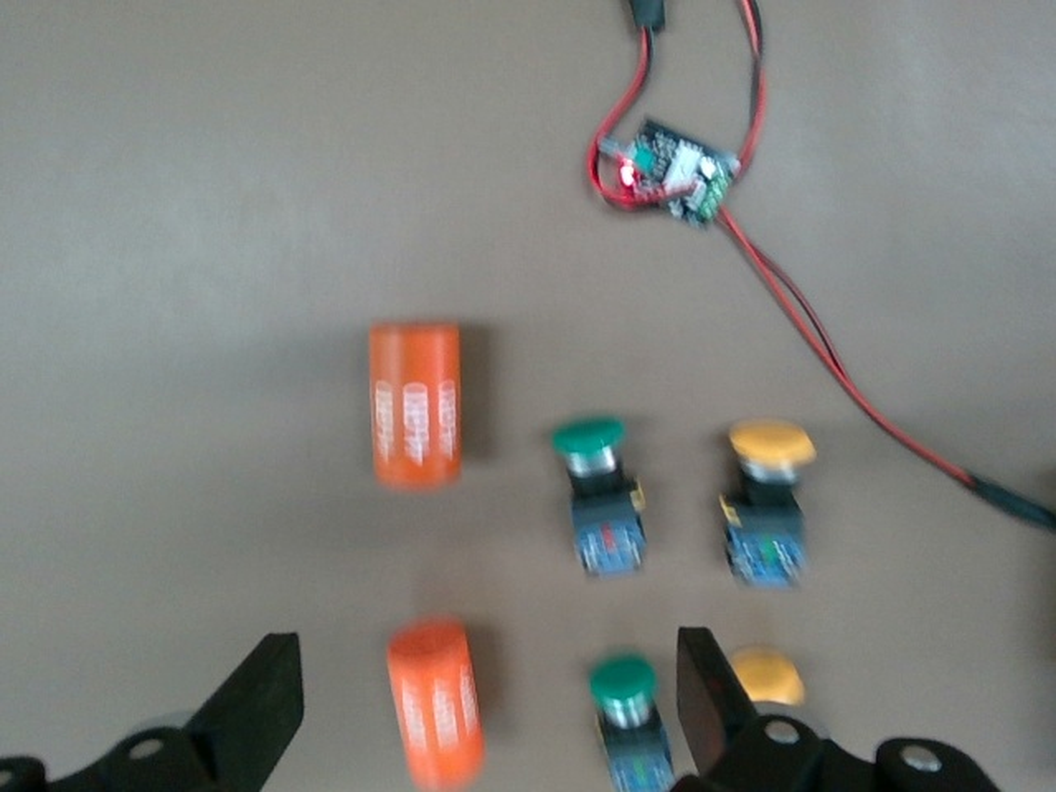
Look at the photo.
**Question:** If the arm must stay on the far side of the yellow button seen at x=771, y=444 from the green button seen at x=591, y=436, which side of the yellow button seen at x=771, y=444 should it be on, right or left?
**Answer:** right

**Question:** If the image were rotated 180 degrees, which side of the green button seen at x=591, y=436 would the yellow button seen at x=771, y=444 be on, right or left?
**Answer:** left

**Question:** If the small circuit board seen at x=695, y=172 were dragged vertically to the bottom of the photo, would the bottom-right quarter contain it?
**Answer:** yes

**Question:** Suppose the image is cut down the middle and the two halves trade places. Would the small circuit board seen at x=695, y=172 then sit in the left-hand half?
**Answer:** yes

